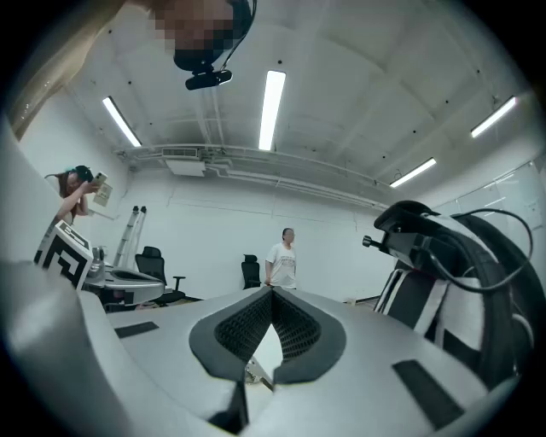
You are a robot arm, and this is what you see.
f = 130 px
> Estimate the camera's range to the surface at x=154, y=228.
233cm.
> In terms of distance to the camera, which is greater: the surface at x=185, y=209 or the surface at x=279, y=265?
The surface at x=185, y=209.
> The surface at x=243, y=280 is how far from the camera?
249cm.
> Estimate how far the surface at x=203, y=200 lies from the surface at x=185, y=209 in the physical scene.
47cm.
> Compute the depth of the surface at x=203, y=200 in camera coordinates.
272cm.
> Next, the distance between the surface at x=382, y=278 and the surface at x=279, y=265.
376cm.
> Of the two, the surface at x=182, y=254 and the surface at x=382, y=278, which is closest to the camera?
The surface at x=182, y=254.
